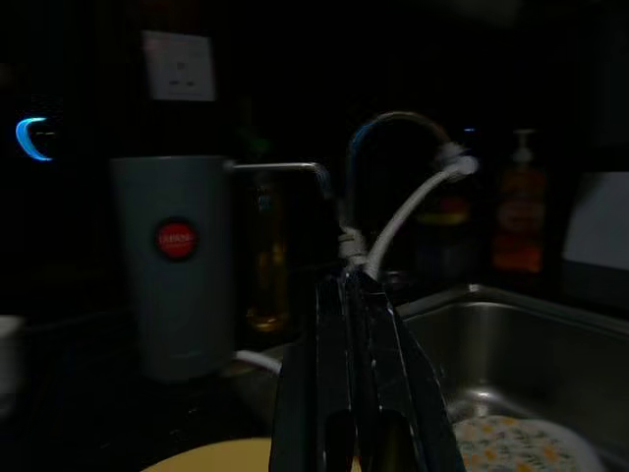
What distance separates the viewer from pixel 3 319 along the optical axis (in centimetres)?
41.8

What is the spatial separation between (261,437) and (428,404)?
33.4cm

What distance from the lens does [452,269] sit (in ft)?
2.557

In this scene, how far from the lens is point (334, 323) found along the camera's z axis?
0.082 meters

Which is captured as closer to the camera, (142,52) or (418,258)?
(142,52)

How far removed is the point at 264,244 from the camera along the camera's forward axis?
0.540 metres

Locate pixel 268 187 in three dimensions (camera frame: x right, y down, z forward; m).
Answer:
(-0.065, -0.061, 0.525)

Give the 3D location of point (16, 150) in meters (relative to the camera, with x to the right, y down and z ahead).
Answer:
(-0.345, -0.094, 0.452)

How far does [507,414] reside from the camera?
67.5cm

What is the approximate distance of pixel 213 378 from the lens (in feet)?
1.473

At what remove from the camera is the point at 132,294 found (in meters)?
0.435

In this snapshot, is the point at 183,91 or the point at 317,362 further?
the point at 183,91

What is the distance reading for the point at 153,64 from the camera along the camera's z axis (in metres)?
0.495

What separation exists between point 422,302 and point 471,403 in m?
0.204

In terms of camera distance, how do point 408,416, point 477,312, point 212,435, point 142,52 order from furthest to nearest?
point 477,312 → point 142,52 → point 212,435 → point 408,416

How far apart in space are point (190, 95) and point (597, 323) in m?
0.679

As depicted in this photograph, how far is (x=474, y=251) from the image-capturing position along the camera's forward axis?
80.6 centimetres

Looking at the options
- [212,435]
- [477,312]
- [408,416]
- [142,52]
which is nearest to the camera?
[408,416]

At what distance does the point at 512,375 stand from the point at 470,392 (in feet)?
0.260

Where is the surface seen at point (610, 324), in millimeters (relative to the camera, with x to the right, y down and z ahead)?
(438, 135, 591)

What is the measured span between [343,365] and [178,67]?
1.743ft

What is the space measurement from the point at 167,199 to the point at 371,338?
1.184 feet
